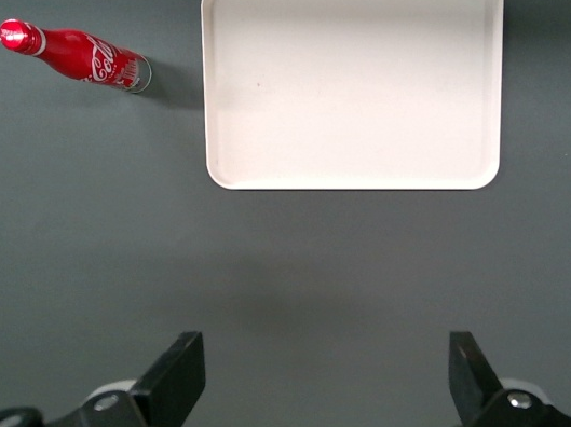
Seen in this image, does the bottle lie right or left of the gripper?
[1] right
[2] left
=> 2
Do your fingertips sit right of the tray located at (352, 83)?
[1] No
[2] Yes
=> 1
